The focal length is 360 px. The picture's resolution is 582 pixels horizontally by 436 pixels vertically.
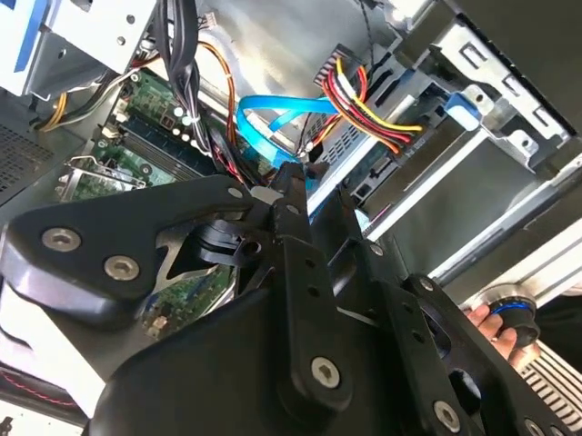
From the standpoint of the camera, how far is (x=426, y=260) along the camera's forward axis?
0.26 m

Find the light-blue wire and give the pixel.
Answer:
(284, 104)

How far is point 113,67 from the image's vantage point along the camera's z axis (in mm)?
156

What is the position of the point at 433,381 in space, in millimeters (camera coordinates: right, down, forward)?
(29, 33, 72)

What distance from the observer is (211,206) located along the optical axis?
0.326ft

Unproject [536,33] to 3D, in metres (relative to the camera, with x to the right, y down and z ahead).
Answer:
(0.094, -0.070, 0.136)

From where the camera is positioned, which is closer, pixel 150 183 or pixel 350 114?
pixel 350 114

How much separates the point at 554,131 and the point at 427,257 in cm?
11.9

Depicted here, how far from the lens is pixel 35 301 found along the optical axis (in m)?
0.06

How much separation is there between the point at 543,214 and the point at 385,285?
0.13 metres

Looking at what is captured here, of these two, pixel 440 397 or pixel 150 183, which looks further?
pixel 150 183

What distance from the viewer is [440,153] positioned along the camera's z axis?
0.608 feet

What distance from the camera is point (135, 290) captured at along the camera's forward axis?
65 millimetres

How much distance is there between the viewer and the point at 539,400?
85 mm

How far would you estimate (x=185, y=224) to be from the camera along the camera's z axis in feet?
0.30

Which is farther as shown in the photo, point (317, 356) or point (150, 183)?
point (150, 183)

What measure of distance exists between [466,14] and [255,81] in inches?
8.18

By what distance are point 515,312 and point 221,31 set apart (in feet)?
1.42
